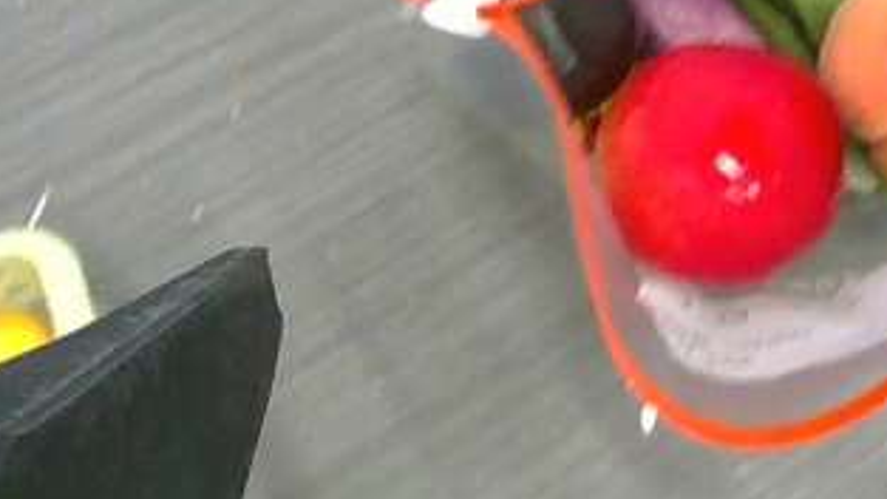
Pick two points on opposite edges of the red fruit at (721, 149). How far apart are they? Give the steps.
Actual span ≈ 7.2 cm
Edges: (721, 46), (721, 282)
Span in the image = 282 − 46 = 236 px
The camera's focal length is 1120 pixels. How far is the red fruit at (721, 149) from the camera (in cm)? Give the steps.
Distance = focal length × actual span / span in the image = 1120 × 7.2 / 236 = 34.2 cm
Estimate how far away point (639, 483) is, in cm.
38.7
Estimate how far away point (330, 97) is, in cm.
43.7
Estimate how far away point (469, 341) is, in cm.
40.3
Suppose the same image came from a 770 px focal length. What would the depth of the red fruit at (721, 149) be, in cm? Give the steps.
Distance = focal length × actual span / span in the image = 770 × 7.2 / 236 = 23.5 cm
